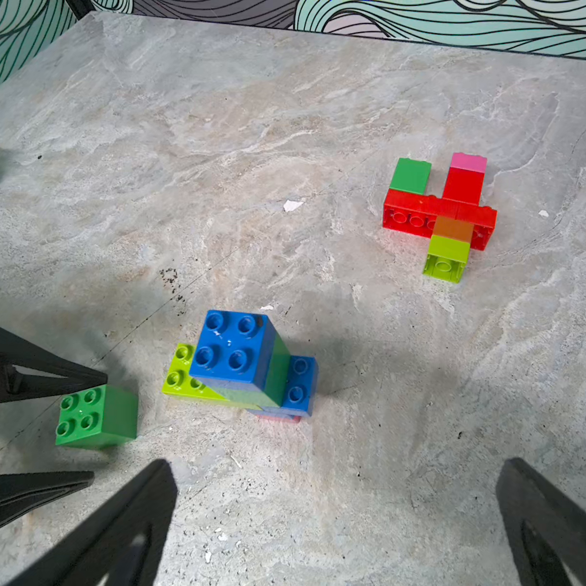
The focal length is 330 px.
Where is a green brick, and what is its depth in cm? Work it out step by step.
Position in the image: (96, 411)
Endpoints: (95, 448), (98, 386)
Apparent span = sqrt((98 - 95)^2 + (448 - 386)^2) = 62 px
Physical span: about 4.3 cm
Depth = focal length * physical span / apparent span = 330 * 4.3 / 62 = 22.9 cm
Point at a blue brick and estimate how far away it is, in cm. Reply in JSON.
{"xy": [302, 371], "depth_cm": 20.9}
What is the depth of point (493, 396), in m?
0.25
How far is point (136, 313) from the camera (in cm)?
30.5
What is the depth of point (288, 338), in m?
0.28
